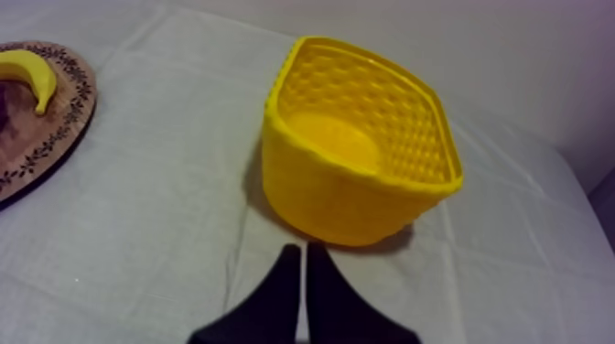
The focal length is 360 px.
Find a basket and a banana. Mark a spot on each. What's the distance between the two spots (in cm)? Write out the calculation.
Basket: at (356, 188), depth: about 25.5 cm
Banana: at (29, 72), depth: about 29.5 cm
Gap in the image plane: about 37.6 cm
Depth gap = 29.5 - 25.5 = 4.0 cm
Total distance = sqrt(gap in the image plane^2 + depth gap^2) = sqrt(37.6^2 + 4.0^2) = 37.8 cm
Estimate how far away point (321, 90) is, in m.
0.43
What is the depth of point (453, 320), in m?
0.31
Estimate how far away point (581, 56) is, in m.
0.58
